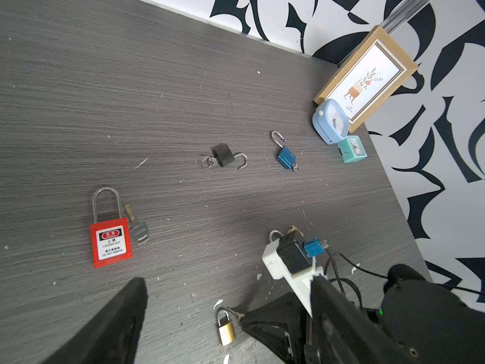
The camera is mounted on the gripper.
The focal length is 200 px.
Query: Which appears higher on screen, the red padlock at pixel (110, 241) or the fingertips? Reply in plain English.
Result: The red padlock at pixel (110, 241) is higher in the camera image.
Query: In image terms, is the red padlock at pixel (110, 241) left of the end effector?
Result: Yep.
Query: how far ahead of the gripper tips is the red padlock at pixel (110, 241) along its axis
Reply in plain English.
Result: The forward distance from the fingertips along the tool axis to the red padlock at pixel (110, 241) is 11.6 centimeters.
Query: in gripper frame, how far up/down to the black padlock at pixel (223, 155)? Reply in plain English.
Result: The gripper's vertical error to the black padlock at pixel (223, 155), expressed in its own frame, is 4.5 centimeters down.
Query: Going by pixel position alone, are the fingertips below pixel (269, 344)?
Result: Nope.
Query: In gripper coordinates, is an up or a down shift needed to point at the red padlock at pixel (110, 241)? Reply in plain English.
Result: In the gripper frame, pointing straight at the red padlock at pixel (110, 241) requires the gripper to move down.
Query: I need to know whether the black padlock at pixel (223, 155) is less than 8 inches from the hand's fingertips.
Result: Nope.
